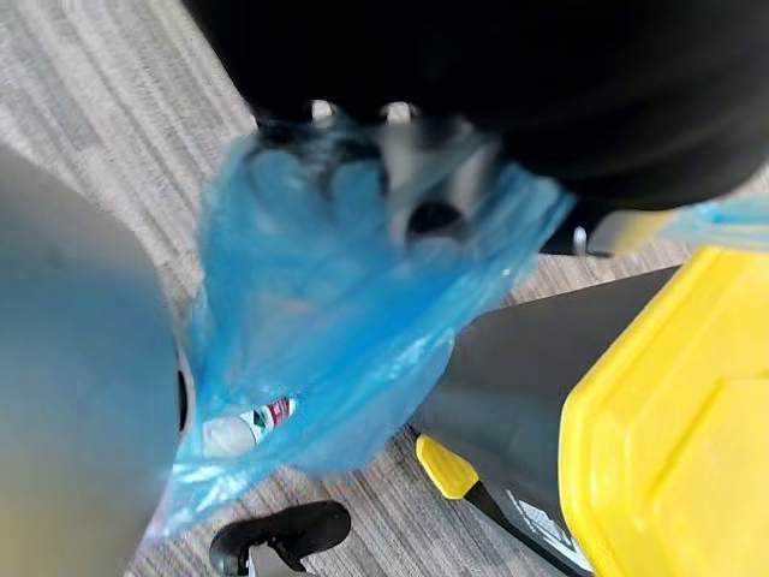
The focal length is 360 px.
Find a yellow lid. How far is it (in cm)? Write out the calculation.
Location: (447, 469)
Endpoints: (416, 439), (467, 490)
Apparent size = sqrt((467 - 416)^2 + (490 - 439)^2) = 72 px
True size ≈ 11.6 cm
Distance = focal length * true size / apparent size = 360 * 11.6 / 72 = 58.0 cm
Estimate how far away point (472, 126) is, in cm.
6.8
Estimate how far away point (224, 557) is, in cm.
47.9
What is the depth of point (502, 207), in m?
0.08
